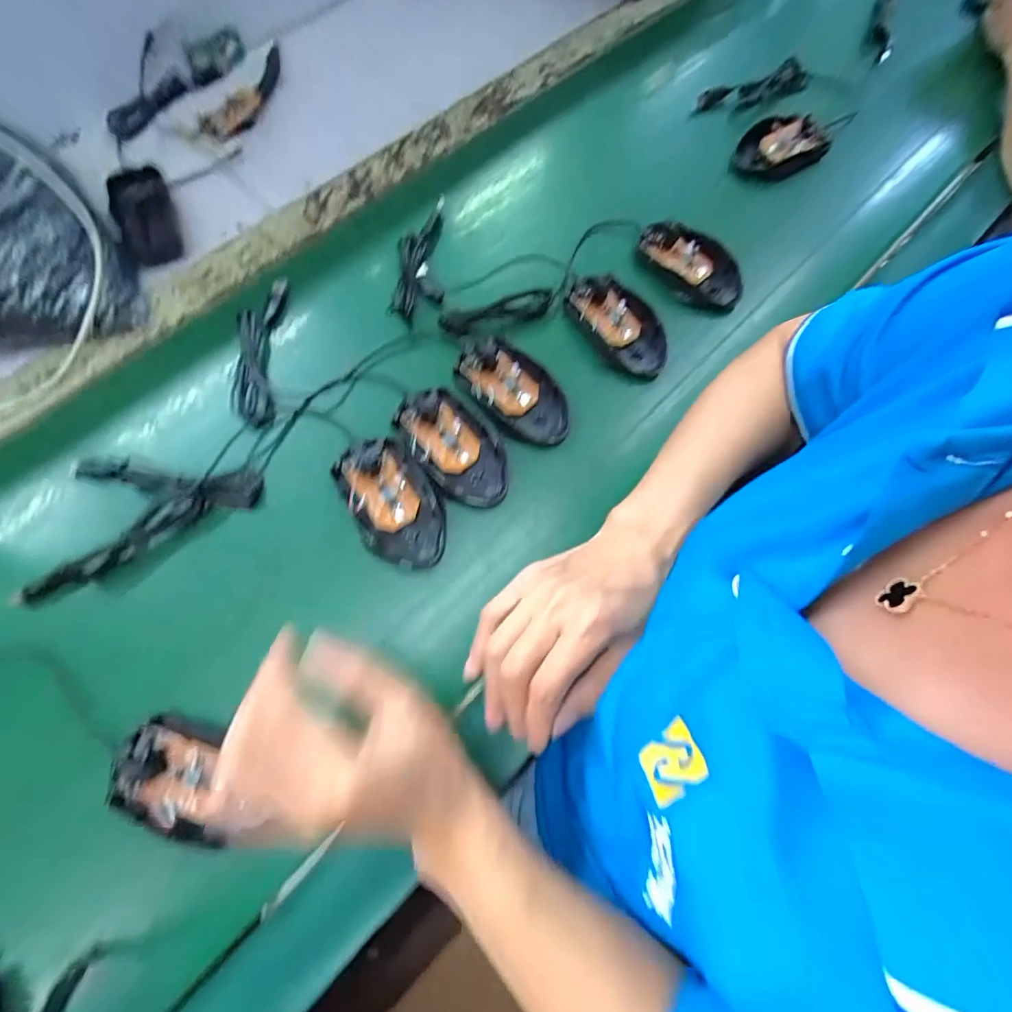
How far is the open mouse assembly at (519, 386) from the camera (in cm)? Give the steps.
Edge pixels: (468, 345), (564, 441)
True size ≈ 11.5 cm
Apparent size = √((564 - 468)² + (441 - 345)²) = 136 px
Focal length ≈ 470 px
Depth = focal length · true size / apparent size = 470 · 11.5 / 136 = 39.7 cm
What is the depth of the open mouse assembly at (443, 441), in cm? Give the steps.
Edge pixels: (412, 394), (499, 504)
True size ≈ 11.4 cm
Apparent size = √((499 - 412)² + (504 - 394)²) = 140 px
Depth = focal length · true size / apparent size = 470 · 11.4 / 140 = 38.3 cm
